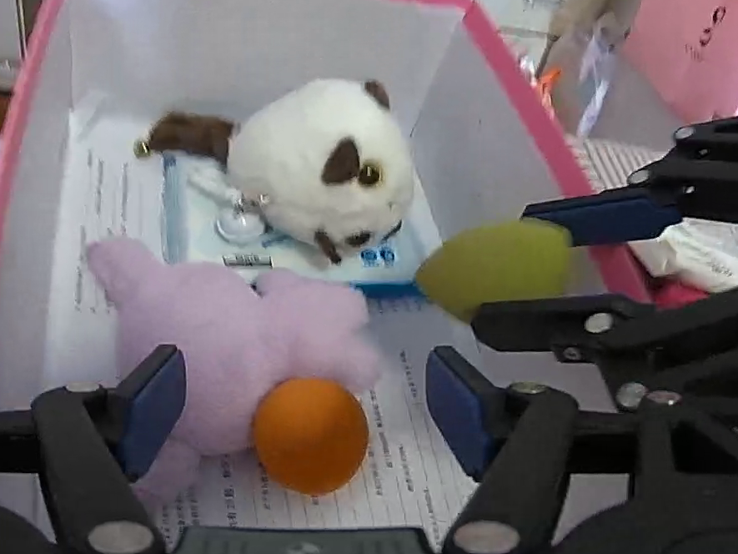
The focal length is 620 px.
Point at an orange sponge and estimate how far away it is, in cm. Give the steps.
Position in the image: (311, 435)
Edges: (254, 417), (366, 454)
Size in the image = sqrt((366 - 254)^2 + (454 - 417)^2) = 118 px
Physical size ≈ 3.9 cm
Depth = focal length * physical size / size in the image = 620 * 3.9 / 118 = 20.5 cm
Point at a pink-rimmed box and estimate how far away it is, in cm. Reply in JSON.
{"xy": [0, 167], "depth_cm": 16.0}
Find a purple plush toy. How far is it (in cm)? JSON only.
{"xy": [229, 334], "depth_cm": 21.1}
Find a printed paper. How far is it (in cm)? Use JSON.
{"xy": [404, 492], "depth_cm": 22.4}
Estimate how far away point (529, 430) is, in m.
0.087
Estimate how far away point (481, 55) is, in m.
0.277
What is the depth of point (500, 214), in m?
0.261
